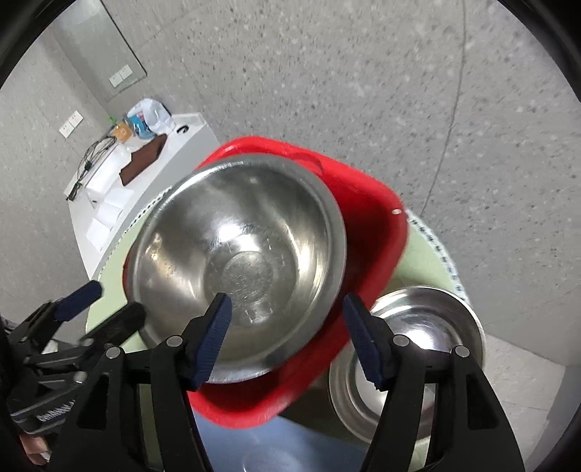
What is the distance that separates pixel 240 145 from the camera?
0.23m

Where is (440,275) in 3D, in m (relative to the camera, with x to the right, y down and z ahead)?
(0.152, 0.035, 0.181)

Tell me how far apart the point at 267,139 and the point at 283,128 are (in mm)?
298

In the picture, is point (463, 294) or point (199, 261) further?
point (199, 261)

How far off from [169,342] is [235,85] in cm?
52.3

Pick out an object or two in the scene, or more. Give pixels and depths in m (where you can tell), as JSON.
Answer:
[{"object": "red plate", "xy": [367, 203], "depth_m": 0.167}, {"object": "steel bowl", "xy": [240, 254], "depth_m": 0.248}, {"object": "blue plate", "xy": [254, 447]}]

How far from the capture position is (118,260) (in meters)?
0.32

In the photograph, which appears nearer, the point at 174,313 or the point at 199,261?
the point at 174,313

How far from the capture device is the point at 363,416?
0.12 meters

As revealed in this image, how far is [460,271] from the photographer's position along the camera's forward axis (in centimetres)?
51.6

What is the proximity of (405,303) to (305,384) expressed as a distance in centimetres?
8.7

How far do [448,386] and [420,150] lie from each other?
38.0 centimetres

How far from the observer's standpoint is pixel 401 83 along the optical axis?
23.1cm

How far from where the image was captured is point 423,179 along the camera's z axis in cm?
36.7

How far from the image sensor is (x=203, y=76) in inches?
16.50

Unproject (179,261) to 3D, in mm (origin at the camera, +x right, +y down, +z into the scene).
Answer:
(-118, 24, 228)

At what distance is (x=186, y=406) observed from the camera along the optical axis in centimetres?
4.5

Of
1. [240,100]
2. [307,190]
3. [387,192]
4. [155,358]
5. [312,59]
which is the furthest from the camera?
[240,100]
